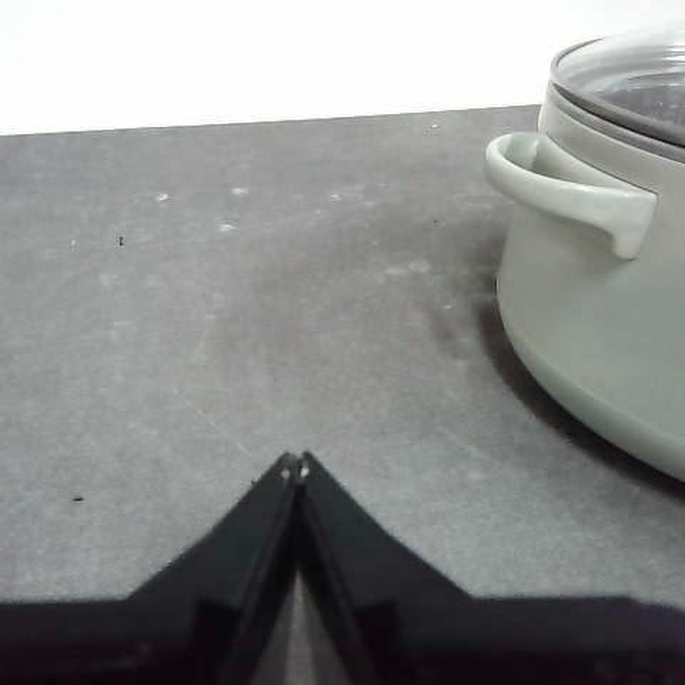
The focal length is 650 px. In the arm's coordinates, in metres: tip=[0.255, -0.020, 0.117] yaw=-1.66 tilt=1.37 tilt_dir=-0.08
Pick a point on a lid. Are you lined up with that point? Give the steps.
Lid: at (667, 84)
Going straight down, the gripper lands: below the image
Offset right in the image ≈ 0.195 m
Offset up in the image ≈ 0.265 m
Image right, in the arm's axes = (cos(yaw), sin(yaw)) = (cos(-1.66), sin(-1.66)) = (-0.089, -0.996)
Image up, in the arm's axes = (-sin(yaw), cos(yaw)) = (0.996, -0.089)
Move = offset right × image right + offset up × image up = 0.195 × (-0.089, -0.996) + 0.265 × (0.996, -0.089) = (0.247, -0.218) m
Goal = tip + move = (0.255, -0.020) + (0.247, -0.218) = (0.502, -0.238) m
Distance to move = √(0.247² + (-0.218)²) = 0.329 m
Lined up (within 0.02 m)? 0.329 ≥ 0.02, so no
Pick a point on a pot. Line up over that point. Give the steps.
Pot: at (620, 277)
Going straight down, the gripper lands: below the image
Offset right in the image ≈ 0.117 m
Offset up in the image ≈ 0.116 m
Image right, in the arm's axes = (cos(yaw), sin(yaw)) = (cos(-1.66), sin(-1.66)) = (-0.089, -0.996)
Image up, in the arm's axes = (-sin(yaw), cos(yaw)) = (0.996, -0.089)
Move = offset right × image right + offset up × image up = 0.117 × (-0.089, -0.996) + 0.116 × (0.996, -0.089) = (0.105, -0.127) m
Goal = tip + move = (0.255, -0.020) + (0.105, -0.127) = (0.360, -0.147) m
Distance to move = √(0.105² + (-0.127)²) = 0.165 m
Lined up to begin with (within 0.02 m)? 0.165 ≥ 0.02, so no
